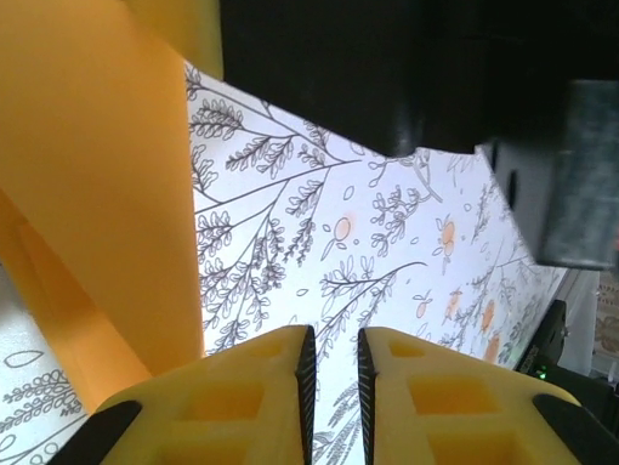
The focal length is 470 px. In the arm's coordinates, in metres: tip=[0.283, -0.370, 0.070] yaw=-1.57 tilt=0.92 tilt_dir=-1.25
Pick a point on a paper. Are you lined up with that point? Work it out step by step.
Paper: pixel (56, 124)
Where the gripper would land if it went straight down: (189, 282)
Offset right in the picture ≈ -0.028 m
Offset up in the picture ≈ 0.044 m
Picture right, in the arm's axes = (cos(yaw), sin(yaw)) = (cos(-1.57), sin(-1.57)) = (0.001, -1.000)
Picture up, in the arm's axes = (-sin(yaw), cos(yaw)) = (1.000, 0.001)
Move = offset right × picture right + offset up × picture up = -0.028 × (0.001, -1.000) + 0.044 × (1.000, 0.001) = (0.044, 0.028) m
New position = tip + move = (0.283, -0.370) + (0.044, 0.028) = (0.327, -0.342) m
Distance to move = √(0.044² + 0.028²) = 0.052 m
Lined up (within 0.02 m)? 0.052 ≥ 0.02, so no
